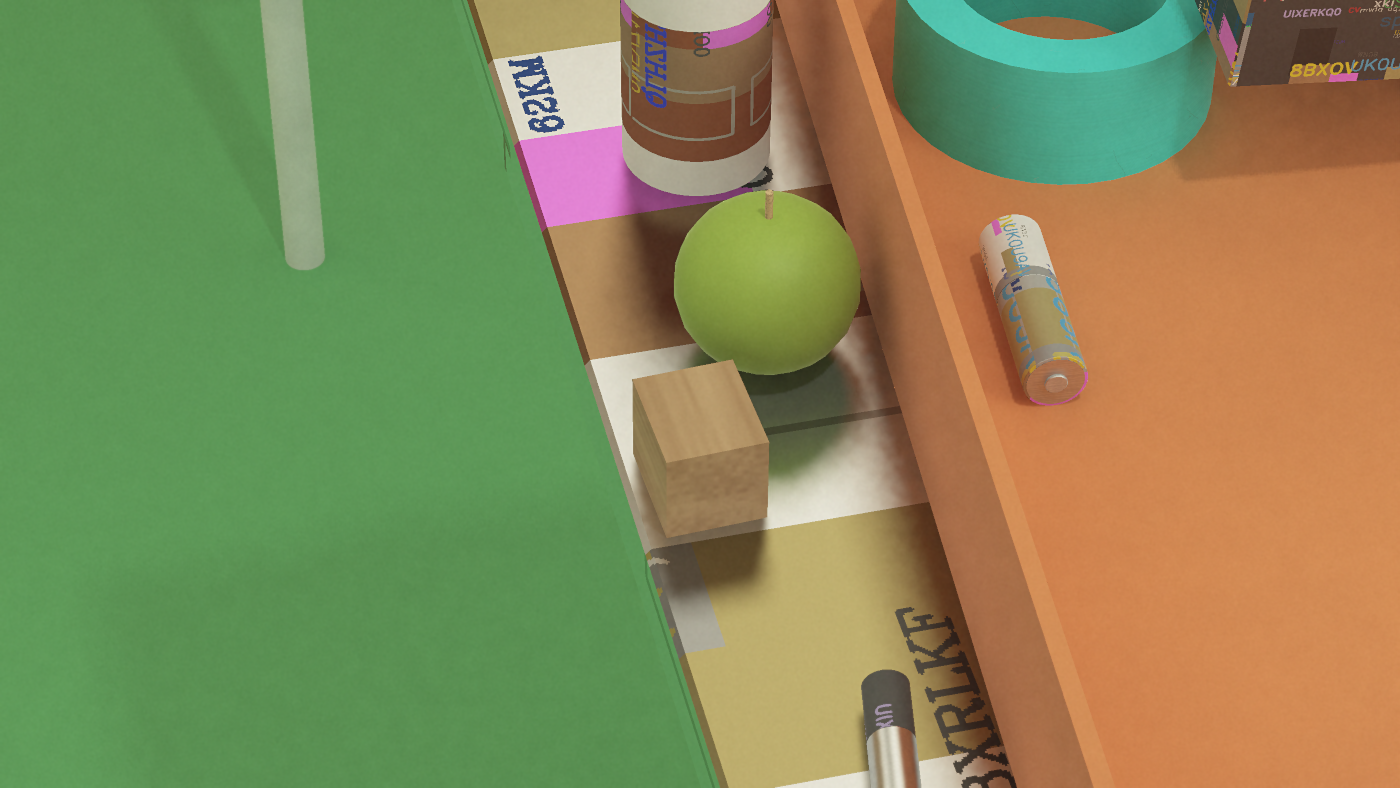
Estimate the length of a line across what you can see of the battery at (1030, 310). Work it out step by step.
Actual size ≈ 2.1 cm
Edge pixels: (1002, 320), (1063, 299)
Size in the image = √((1063 - 1002)² + (320 - 299)²) = 65 px
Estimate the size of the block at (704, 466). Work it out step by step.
Actual size ≈ 5.0 cm
Edge pixels: (685, 369), (717, 527)
Size in the image = √((717 - 685)² + (527 - 369)²) = 161 px
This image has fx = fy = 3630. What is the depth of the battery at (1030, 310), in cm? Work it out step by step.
Depth = focal length · actual size / size in the image = 3630 · 2.1 / 65 = 117.3 cm
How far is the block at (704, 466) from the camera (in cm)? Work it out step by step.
Depth = focal length · actual size / size in the image = 3630 · 5.0 / 161 = 112.7 cm
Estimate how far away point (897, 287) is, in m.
1.14
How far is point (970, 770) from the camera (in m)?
1.04
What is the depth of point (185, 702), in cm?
227.1
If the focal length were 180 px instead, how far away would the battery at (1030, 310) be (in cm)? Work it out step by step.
Depth = focal length · actual size / size in the image = 180 · 2.1 / 65 = 5.8 cm
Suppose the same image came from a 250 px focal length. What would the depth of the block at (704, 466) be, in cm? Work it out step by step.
Depth = focal length · actual size / size in the image = 250 · 5.0 / 161 = 7.8 cm
